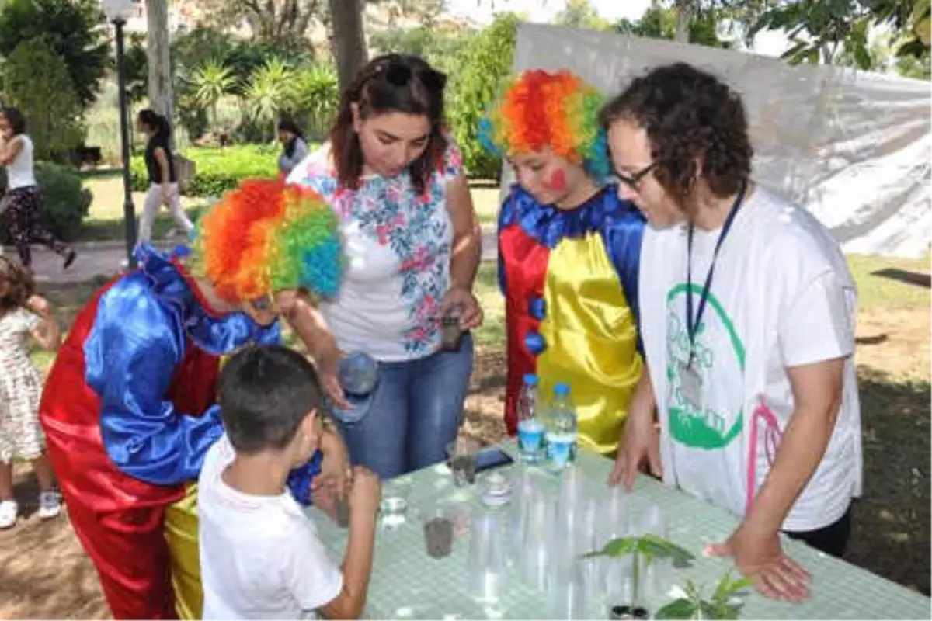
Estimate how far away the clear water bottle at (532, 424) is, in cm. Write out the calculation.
Opposite edges: (530, 373), (530, 463)
True size: about 27.2 cm
Apparent size = 463 - 373 = 90 px
Focal length: about 930 px
Depth = focal length * true size / apparent size = 930 * 27.2 / 90 = 281.1 cm
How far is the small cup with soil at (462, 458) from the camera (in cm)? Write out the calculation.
Opposite edges: (456, 437), (471, 484)
True size: about 14.4 cm
Apparent size = sqrt((471 - 456)^2 + (484 - 437)^2) = 49 px
Depth = focal length * true size / apparent size = 930 * 14.4 / 49 = 273.3 cm
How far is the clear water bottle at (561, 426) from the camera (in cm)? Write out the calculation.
Opposite edges: (561, 382), (561, 468)
True size: about 26.3 cm
Apparent size = 468 - 382 = 86 px
Depth = focal length * true size / apparent size = 930 * 26.3 / 86 = 284.4 cm
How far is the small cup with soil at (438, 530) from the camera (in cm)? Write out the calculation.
Opposite edges: (438, 507), (438, 559)
True size: about 12.6 cm
Apparent size = 559 - 507 = 52 px
Depth = focal length * true size / apparent size = 930 * 12.6 / 52 = 225.3 cm
